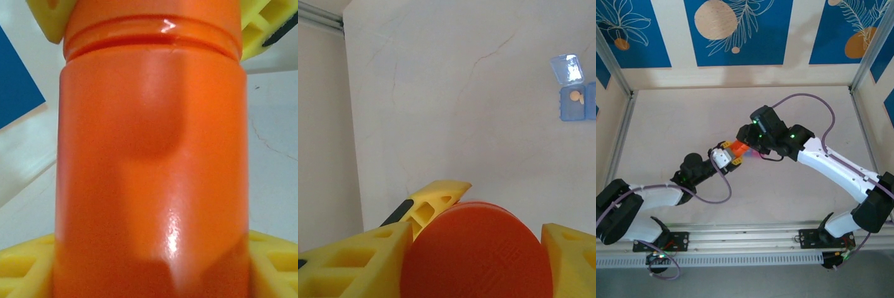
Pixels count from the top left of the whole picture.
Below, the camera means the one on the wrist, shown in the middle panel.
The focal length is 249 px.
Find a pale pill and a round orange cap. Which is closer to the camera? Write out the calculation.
Pale pill: at (577, 96), depth ~ 26.7 cm
Round orange cap: at (476, 254), depth ~ 8.4 cm
Comparison: 8.4 < 26.7
Closer to the camera: round orange cap
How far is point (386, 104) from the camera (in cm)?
53.0
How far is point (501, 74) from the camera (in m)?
0.351
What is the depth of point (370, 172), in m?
0.576
